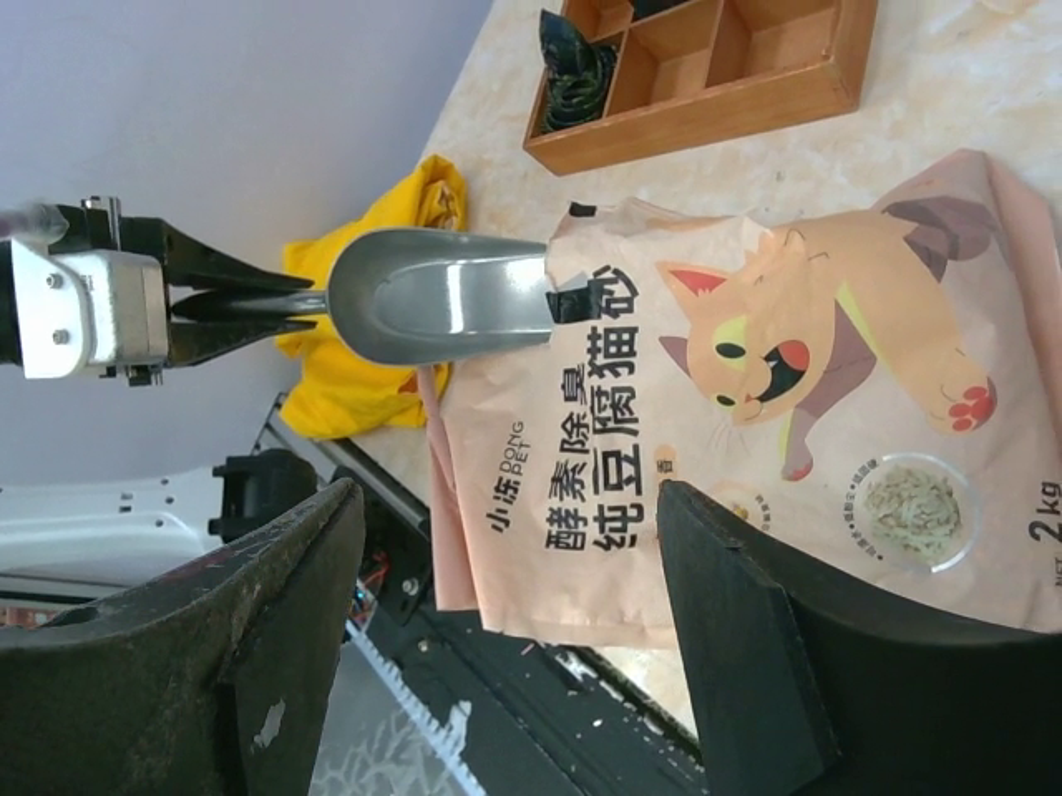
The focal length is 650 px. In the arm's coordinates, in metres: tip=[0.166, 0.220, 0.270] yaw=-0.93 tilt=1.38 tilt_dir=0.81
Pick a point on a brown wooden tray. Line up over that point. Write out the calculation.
Brown wooden tray: at (709, 70)
Going straight down, the gripper lands at: (853, 610)
Gap right in the image ~ -0.004 m
Gap up in the image ~ 0.348 m
Image right, in the arm's axes = (cos(yaw), sin(yaw)) = (cos(-0.93), sin(-0.93)) = (0.598, -0.802)
Image up, in the arm's axes = (-sin(yaw), cos(yaw)) = (0.802, 0.598)
Move = gap right * image right + gap up * image up = -0.004 * (0.598, -0.802) + 0.348 * (0.802, 0.598) = (0.277, 0.211) m
New position = tip + move = (0.166, 0.220) + (0.277, 0.211) = (0.443, 0.431) m
Length of the move = sqrt(0.277**2 + 0.211**2) = 0.348 m
Lined up before the move (within 0.02 m)? 0.348 >= 0.02, so no
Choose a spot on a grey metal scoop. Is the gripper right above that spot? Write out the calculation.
Grey metal scoop: at (415, 294)
Going straight down, the gripper lands at: (853, 610)
Gap right in the image ~ -0.168 m
Gap up in the image ~ 0.184 m
Image right, in the arm's axes = (cos(yaw), sin(yaw)) = (cos(-0.93), sin(-0.93)) = (0.598, -0.802)
Image up, in the arm's axes = (-sin(yaw), cos(yaw)) = (0.802, 0.598)
Move = gap right * image right + gap up * image up = -0.168 * (0.598, -0.802) + 0.184 * (0.802, 0.598) = (0.047, 0.245) m
New position = tip + move = (0.166, 0.220) + (0.047, 0.245) = (0.213, 0.465) m
Length of the move = sqrt(0.047**2 + 0.245**2) = 0.249 m
Lined up (within 0.02 m)? 0.249 >= 0.02, so no
